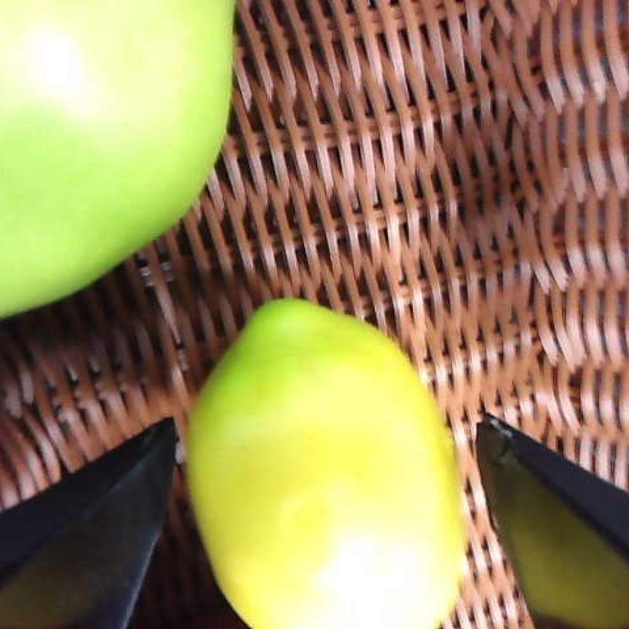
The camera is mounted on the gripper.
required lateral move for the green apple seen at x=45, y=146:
left
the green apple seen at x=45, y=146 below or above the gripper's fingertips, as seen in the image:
above
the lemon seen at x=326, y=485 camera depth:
11 cm
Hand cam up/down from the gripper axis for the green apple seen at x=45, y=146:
up
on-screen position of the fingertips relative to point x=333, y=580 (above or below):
above
